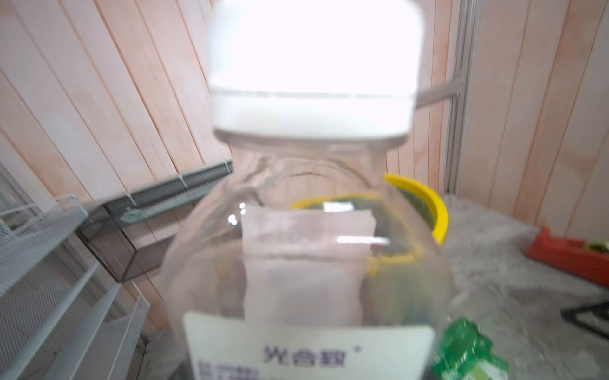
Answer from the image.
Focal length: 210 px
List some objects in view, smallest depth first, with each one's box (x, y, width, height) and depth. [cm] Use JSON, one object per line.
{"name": "green plastic package", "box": [432, 318, 76, 62], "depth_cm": 35.4}
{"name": "yellow rimmed bin", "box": [384, 173, 65, 72], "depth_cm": 35.8}

